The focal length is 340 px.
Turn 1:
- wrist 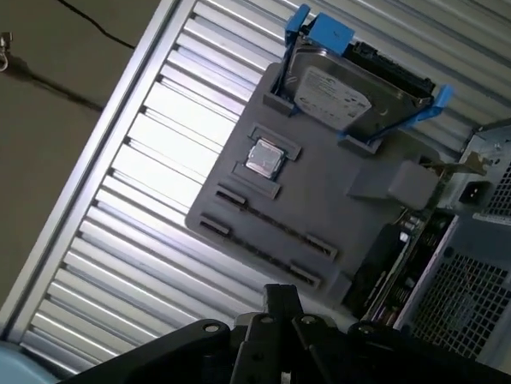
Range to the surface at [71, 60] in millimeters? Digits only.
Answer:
1134
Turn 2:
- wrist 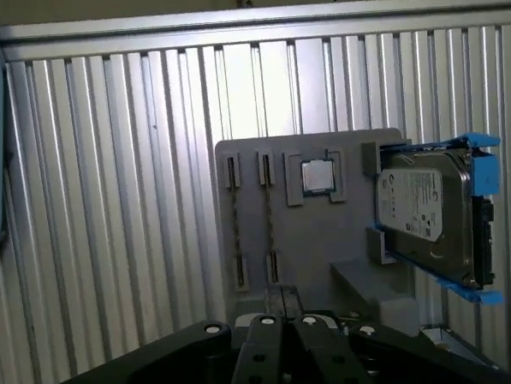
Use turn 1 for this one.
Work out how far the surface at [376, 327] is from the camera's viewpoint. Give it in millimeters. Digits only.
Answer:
113
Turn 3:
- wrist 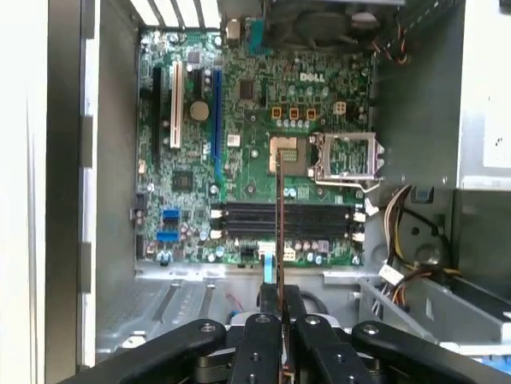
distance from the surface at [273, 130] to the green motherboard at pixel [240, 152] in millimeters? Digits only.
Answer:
43
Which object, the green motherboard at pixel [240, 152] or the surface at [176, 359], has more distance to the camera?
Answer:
green motherboard at pixel [240, 152]
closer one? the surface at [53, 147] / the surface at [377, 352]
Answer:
surface at [377, 352]
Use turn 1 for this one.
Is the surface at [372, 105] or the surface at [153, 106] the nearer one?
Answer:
surface at [372, 105]
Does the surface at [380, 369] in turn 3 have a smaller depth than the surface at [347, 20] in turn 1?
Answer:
Yes
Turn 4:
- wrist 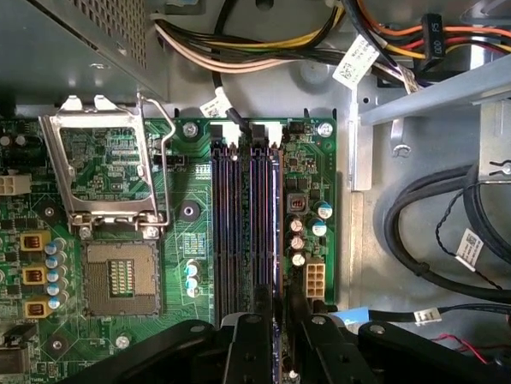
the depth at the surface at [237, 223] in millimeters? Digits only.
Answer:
180
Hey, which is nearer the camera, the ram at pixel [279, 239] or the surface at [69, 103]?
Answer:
surface at [69, 103]
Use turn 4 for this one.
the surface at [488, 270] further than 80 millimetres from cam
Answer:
Yes
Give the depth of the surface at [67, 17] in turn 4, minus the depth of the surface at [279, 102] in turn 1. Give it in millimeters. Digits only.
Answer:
-252
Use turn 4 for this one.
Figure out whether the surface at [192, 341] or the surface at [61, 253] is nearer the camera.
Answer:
surface at [192, 341]
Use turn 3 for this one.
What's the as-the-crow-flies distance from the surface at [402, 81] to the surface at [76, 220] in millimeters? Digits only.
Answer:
290
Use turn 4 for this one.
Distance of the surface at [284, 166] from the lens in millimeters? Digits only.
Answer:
181
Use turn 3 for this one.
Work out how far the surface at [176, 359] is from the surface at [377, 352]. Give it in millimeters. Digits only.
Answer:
60
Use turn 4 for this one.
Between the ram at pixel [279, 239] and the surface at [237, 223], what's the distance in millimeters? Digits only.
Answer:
24
